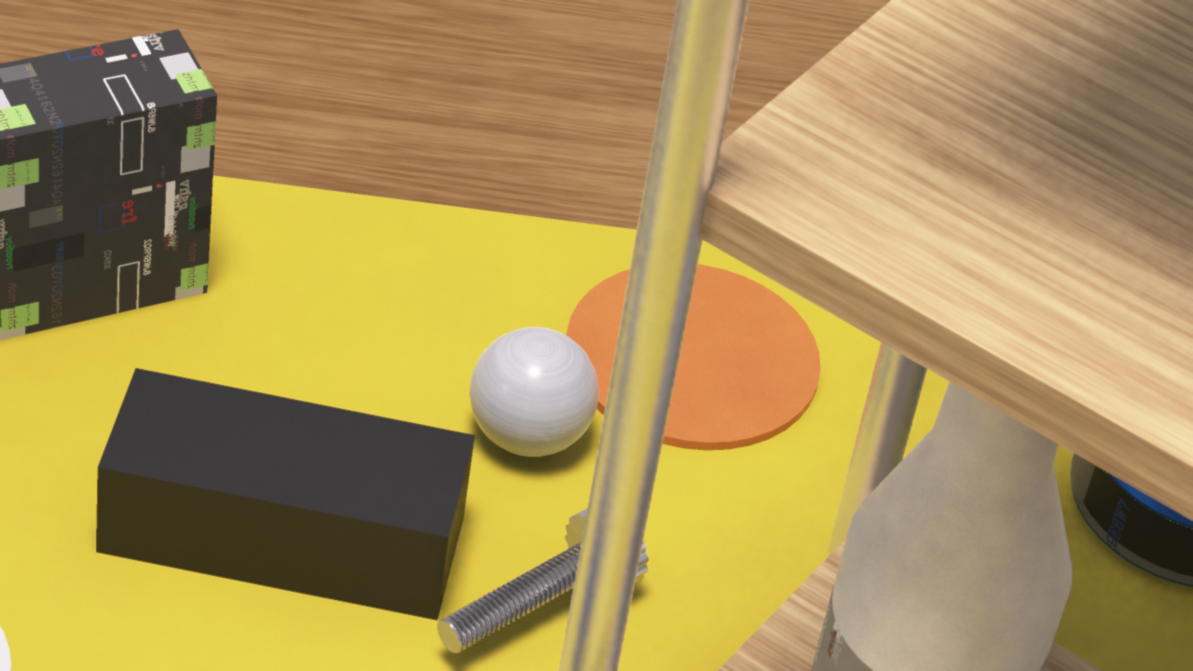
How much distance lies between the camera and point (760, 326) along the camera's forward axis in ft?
3.599

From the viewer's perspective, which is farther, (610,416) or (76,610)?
(76,610)

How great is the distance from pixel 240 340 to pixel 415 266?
0.240 ft

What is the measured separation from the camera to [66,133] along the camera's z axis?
100.1 centimetres

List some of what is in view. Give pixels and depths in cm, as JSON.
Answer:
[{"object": "bottle", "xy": [954, 554], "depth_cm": 79.3}, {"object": "block", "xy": [282, 493], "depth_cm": 96.4}]

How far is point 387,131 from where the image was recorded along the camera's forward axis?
221.0 centimetres

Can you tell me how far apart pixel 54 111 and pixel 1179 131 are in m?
0.392

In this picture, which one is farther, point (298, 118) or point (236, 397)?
point (298, 118)

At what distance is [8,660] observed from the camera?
0.813 m

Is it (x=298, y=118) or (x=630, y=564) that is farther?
(x=298, y=118)

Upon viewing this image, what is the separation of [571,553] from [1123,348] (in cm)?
30.9

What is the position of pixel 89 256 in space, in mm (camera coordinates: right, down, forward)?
(-169, -26, 1043)

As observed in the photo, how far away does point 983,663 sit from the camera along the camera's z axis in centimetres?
80.8

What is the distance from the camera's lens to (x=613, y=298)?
1.098 metres

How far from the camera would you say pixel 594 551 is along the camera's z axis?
820mm

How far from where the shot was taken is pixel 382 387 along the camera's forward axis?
3.472 feet

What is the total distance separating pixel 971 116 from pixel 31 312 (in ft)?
1.311

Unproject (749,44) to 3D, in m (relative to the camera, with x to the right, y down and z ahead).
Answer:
(0.114, -0.217, 2.334)
